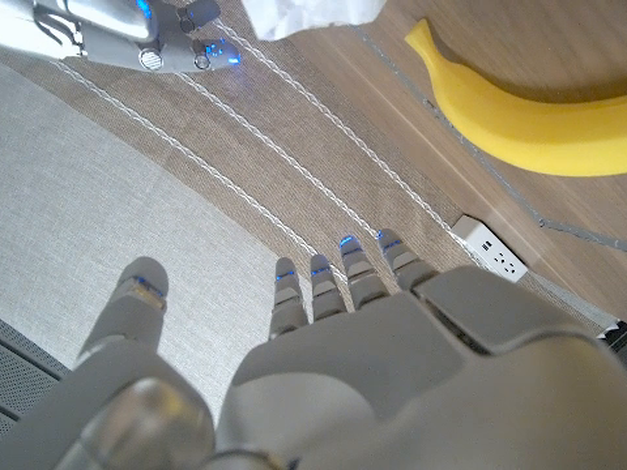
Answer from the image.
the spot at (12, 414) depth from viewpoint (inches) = 38.2
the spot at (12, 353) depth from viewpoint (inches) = 42.0
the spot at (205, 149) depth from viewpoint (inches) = 21.8
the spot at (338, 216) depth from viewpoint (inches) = 22.1
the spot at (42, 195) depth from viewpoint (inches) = 22.6
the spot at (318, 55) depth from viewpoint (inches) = 17.8
